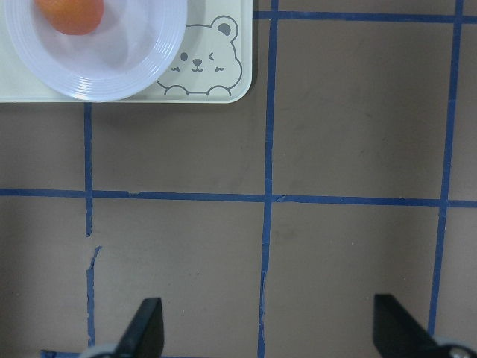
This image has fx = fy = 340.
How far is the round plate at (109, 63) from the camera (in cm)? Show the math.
Real span ≈ 20.0 cm
Edges: (17, 50), (177, 50)
Span in the image = 177 - 17 = 160 px
Depth = focal length · real span / span in the image = 340 · 20.0 / 160 = 42.5 cm
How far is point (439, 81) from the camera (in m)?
0.450
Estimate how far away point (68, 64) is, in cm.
45.0
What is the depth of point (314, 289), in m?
0.485
